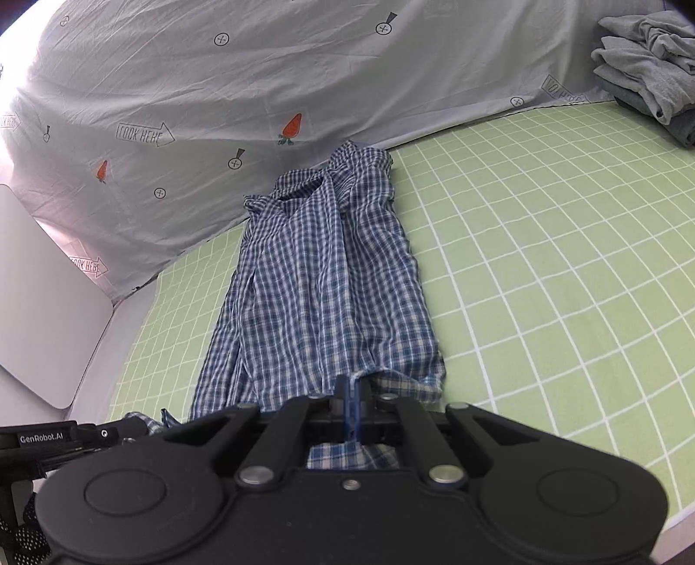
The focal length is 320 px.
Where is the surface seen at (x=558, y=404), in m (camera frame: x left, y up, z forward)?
(-0.146, -0.073, 0.189)

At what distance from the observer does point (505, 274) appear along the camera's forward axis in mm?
283

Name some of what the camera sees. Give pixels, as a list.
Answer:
- white board [39,296]

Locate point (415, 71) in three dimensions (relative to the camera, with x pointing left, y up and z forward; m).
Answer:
(-0.114, 0.426, 0.484)

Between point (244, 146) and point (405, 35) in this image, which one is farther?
point (244, 146)

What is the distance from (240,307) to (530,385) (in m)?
0.310

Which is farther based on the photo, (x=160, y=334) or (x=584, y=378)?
(x=160, y=334)

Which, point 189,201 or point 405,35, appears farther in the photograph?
point 189,201

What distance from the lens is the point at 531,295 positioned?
10.09 inches

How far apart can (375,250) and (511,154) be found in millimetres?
274

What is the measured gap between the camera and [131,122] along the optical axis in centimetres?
46.6

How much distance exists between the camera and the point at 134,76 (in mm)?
415

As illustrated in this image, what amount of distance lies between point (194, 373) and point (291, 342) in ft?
0.582

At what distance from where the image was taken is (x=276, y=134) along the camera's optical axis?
0.556 meters

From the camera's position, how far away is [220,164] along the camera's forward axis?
22.76 inches

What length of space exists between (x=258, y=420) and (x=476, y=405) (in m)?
0.183

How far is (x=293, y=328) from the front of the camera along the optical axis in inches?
12.60

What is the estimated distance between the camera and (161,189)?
0.589m
